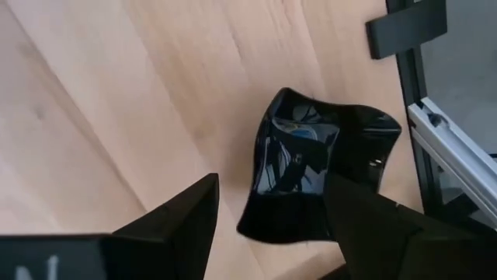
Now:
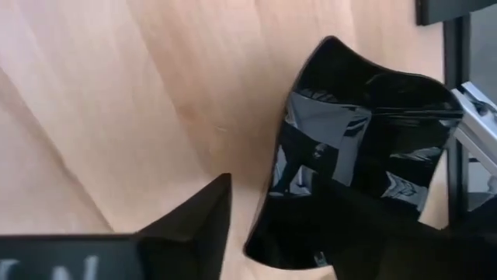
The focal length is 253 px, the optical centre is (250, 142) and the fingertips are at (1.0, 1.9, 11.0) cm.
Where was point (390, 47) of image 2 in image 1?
[350, 77]
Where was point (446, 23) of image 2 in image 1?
[399, 55]
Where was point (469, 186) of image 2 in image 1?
[440, 183]
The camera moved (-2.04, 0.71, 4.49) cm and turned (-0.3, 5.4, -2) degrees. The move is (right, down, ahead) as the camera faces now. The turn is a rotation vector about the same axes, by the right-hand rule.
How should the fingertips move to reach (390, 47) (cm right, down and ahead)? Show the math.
Same point in image 1: (350, 77)
Lens distortion: small
Without the rotation = (350, 77) rotated by (0.3, -5.4, 2) degrees = (326, 81)
Parallax in x = 326 - 390 = -64 px
Pixels from centre = 326 - 250 = 76 px
Depth = (focal length * move right - pixels from centre * move ahead) / parallax = (253 * (-2.04) - 76 * 4.49) / (-64) = (-516.12 - 341.24) / (-64) = -857.36 / (-64) = 13.4 cm
Right of the camera = (x - centre x) * depth / focal length = (390 - 250) * 13.4 / 253 = 7.4 cm
Down from the camera = (y - centre y) * depth / focal length = (47 - 142) * 13.4 / 253 = -5.0 cm
Offset = (right, down, depth) - fingertips = (7.4, -5.0, 13.4) - (1.0, 1.9, 11.0) = (6.4, -6.9, 2.4) cm
Would the fingertips close on that exact spot? no
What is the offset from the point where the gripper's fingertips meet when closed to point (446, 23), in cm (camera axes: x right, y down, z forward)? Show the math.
Same point in image 1: (399, 55)
Lens distortion: small
Without the rotation = (399, 55) rotated by (0.3, -5.4, 2) degrees = (371, 62)
Parallax in x = 371 - 446 = -75 px
Pixels from centre = 371 - 250 = 121 px
Depth = (focal length * move right - pixels from centre * move ahead) / parallax = (253 * (-2.04) - 121 * 4.49) / (-75) = (-516.12 - 543.29) / (-75) = -1059.41 / (-75) = 14.1 cm
Right of the camera: about 11.1 cm
Down from the camera: about -6.7 cm
Offset = (right, down, depth) - fingertips = (11.1, -6.7, 14.1) - (1.0, 1.9, 11.0) = (10.1, -8.6, 3.1) cm
Would the fingertips close on that exact spot? no
